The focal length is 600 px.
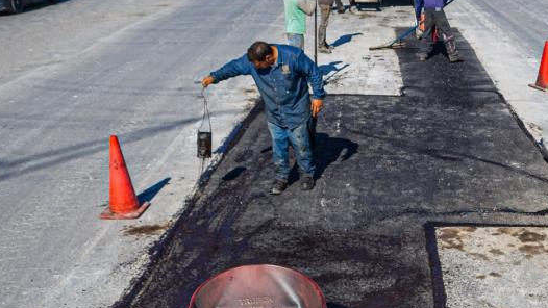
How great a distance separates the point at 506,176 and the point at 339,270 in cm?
260

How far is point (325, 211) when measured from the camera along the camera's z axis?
19.2 ft

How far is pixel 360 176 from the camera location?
21.6ft

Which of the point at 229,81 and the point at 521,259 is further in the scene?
the point at 229,81

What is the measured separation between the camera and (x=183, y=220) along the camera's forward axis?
19.1 ft

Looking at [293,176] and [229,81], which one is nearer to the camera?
[293,176]

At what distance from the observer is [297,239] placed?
5348 millimetres

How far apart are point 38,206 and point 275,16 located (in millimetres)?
11645

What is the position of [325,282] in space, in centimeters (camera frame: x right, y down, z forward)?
(41, 100, 468)

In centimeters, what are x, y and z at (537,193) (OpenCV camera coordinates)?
(271, 41, 591)

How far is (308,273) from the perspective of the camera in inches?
190

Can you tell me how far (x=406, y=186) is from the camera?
6.25 meters

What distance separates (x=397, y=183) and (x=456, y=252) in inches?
58.4

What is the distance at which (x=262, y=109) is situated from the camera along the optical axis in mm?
9042

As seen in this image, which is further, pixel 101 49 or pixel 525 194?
pixel 101 49

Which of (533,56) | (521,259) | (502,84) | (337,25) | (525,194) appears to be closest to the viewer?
(521,259)

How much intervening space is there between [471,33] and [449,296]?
36.0 ft

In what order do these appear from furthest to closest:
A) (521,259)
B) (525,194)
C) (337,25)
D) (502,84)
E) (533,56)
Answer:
(337,25) → (533,56) → (502,84) → (525,194) → (521,259)

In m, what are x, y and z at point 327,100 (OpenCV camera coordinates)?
(0.84, -0.83, 9.25)

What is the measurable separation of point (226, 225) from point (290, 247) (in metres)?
0.74

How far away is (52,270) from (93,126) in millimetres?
3765

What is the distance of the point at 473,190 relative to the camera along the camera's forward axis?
6.05m

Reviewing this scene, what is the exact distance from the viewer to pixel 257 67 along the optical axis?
5.50 metres
